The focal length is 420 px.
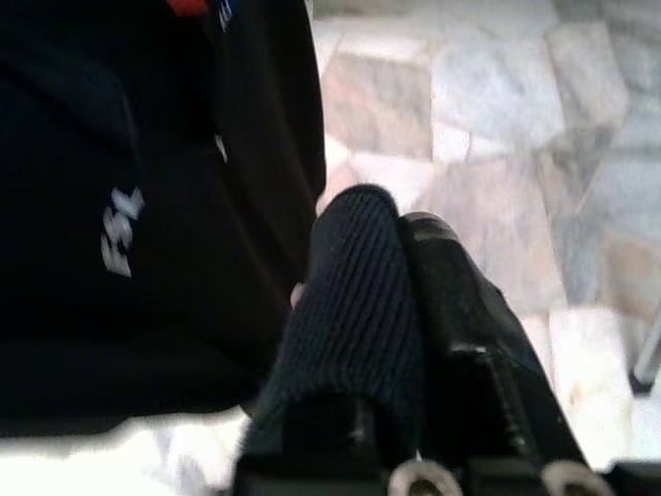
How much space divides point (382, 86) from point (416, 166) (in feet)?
0.837

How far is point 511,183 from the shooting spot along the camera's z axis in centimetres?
89.8

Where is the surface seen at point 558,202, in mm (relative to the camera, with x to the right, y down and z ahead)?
(471, -85, 868)

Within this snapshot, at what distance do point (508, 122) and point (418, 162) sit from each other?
23.6 centimetres

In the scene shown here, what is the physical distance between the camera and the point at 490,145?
3.100 feet

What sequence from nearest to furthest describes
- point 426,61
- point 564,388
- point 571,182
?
point 564,388, point 571,182, point 426,61

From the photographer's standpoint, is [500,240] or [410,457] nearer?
[410,457]

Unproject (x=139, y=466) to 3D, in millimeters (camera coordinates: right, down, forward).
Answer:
(-325, 381, 714)

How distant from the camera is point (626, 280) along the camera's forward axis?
78.6 centimetres

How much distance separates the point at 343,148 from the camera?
0.978 m

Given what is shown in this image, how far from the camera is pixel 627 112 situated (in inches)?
37.12

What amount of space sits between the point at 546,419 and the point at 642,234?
94.5 cm

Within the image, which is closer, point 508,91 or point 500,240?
point 500,240

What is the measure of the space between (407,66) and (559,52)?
37.5cm

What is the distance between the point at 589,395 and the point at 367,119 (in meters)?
0.721

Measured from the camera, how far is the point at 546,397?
0.077m

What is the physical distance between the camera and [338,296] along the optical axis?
62mm

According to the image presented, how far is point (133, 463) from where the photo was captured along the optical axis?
717 mm

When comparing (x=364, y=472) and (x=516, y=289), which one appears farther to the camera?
(x=516, y=289)

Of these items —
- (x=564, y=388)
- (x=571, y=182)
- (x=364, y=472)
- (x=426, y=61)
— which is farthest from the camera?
(x=426, y=61)

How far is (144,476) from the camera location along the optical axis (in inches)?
27.77

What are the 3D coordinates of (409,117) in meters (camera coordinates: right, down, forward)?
(0.187, -0.299, 0.999)
